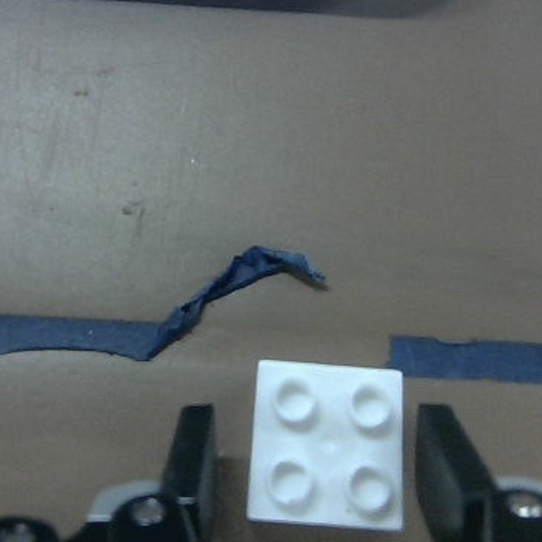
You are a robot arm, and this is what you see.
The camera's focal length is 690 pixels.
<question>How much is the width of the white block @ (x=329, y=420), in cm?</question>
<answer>Something like 3.2 centimetres.</answer>
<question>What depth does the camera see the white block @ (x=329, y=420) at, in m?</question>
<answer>Depth: 0.149 metres.</answer>
